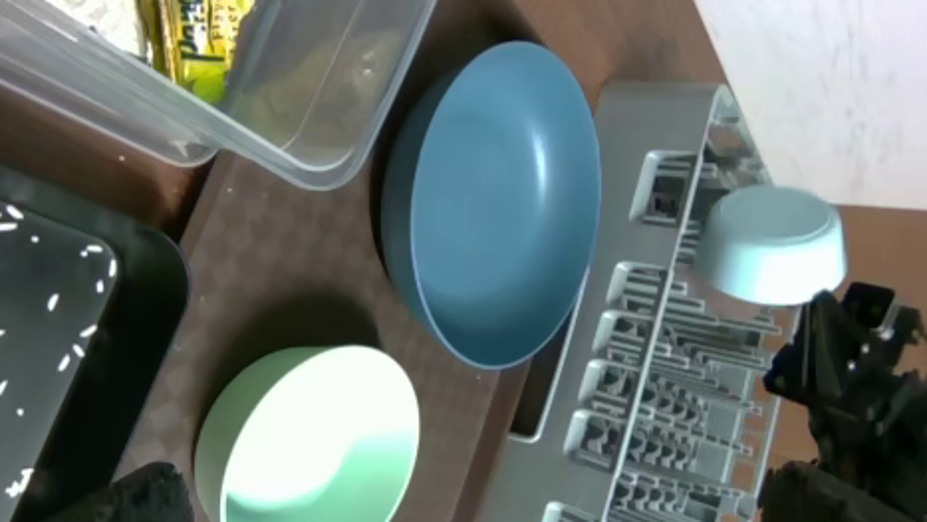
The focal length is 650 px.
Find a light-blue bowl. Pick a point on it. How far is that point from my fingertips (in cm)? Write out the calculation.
Where the fingertips would meet: at (466, 497), depth: about 9.5 cm
Light-blue bowl: at (493, 175), depth: about 44.7 cm
Ahead = object depth - fingertip depth = 44.7 - 9.5 = 35.2 cm
Right of the fingertips: about 1.5 cm
Down from the fingertips: about -9.9 cm
Total distance = sqrt(ahead^2 + right^2 + down^2) = sqrt(35.2^2 + 1.5^2 + (-9.9)^2) = 36.6 cm
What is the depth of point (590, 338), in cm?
49.5
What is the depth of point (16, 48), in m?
0.220
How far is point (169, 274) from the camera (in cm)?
25.0
